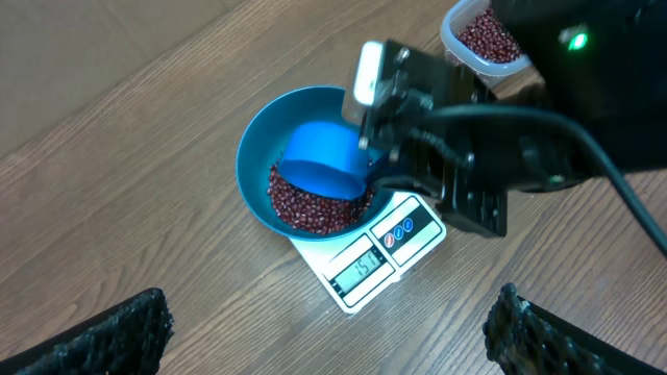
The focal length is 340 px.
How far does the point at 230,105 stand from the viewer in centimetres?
48.5

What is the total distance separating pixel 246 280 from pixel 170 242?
0.113 meters

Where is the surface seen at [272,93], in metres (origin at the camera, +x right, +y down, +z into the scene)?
(-0.090, -0.137, 0.487)

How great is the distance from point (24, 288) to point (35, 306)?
0.031m

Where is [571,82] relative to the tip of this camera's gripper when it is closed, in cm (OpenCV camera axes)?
(9.3, -7.5, 3.5)

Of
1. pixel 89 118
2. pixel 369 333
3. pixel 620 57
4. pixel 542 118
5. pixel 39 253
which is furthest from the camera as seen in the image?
pixel 89 118

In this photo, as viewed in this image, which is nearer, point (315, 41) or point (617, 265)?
point (617, 265)

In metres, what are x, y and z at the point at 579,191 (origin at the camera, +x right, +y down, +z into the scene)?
(0.303, 0.003, 0.415)

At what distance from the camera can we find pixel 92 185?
0.458 meters

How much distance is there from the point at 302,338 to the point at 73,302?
286mm

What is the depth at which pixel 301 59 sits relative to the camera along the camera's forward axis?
1.652ft

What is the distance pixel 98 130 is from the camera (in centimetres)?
48.6

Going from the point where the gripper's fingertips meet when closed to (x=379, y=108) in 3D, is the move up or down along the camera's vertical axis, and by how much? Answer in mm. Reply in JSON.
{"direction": "up", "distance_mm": 73}

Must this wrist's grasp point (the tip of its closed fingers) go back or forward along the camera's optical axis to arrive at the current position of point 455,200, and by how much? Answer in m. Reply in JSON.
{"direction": "forward", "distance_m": 0.094}

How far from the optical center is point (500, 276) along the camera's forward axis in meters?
0.389

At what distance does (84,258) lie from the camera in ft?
1.397

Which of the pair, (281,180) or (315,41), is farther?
(315,41)

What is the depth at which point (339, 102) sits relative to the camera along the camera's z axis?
0.376 m

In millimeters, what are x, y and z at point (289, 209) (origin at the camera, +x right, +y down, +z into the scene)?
(-50, 23, 371)

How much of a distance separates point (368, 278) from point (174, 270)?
237 millimetres

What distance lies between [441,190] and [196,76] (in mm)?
434

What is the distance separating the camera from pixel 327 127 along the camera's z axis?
30.0 cm

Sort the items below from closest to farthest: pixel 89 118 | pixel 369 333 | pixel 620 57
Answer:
pixel 620 57 → pixel 369 333 → pixel 89 118

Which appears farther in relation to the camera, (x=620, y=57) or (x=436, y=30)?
(x=436, y=30)

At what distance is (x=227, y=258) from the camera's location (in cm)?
41.4

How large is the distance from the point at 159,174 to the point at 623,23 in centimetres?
48.2

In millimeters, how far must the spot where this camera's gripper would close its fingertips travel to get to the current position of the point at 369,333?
313
